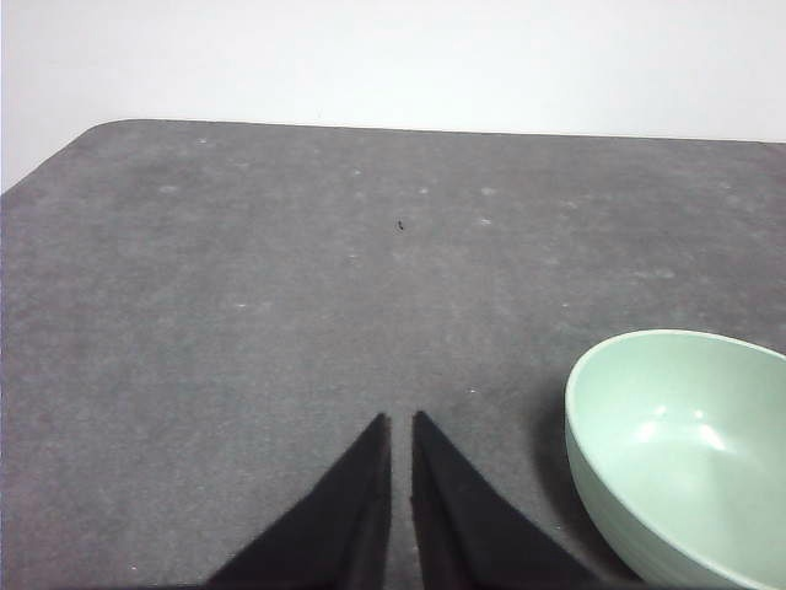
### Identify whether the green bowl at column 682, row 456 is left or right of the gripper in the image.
right

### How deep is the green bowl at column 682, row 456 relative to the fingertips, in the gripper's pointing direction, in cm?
12.2

